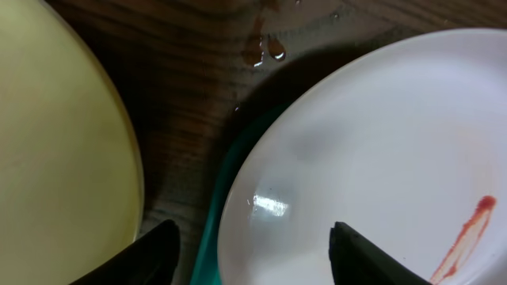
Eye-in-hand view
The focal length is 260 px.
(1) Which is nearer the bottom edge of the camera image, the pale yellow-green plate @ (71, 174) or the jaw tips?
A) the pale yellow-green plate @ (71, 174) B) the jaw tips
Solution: B)
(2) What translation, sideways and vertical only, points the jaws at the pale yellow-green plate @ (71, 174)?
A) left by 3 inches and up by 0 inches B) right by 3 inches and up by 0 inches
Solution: A)
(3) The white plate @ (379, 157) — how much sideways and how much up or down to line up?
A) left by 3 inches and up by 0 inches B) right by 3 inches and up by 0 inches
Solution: B)
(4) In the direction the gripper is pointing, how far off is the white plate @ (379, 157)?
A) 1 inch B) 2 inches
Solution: B)
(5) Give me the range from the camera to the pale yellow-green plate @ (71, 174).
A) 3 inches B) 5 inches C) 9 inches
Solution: B)
